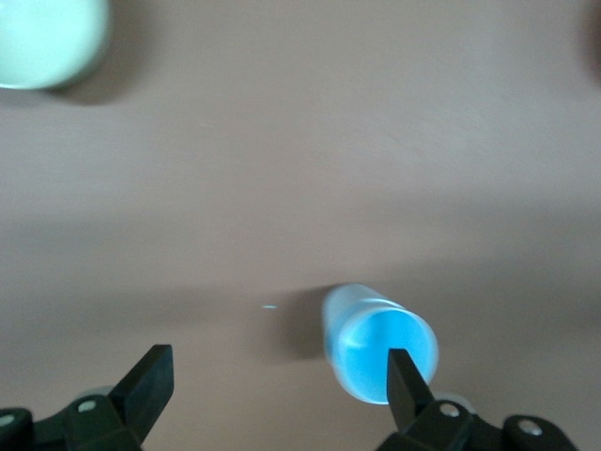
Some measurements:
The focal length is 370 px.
What forward distance along the gripper's axis separates the fingertips from the small tapered light-blue plastic cup near x=362, y=314 in centimetres? Roughly is fine.
Answer:
13 cm
Does reaching the small tapered light-blue plastic cup near x=362, y=314 mean moving the hand left or right?
Answer:
right
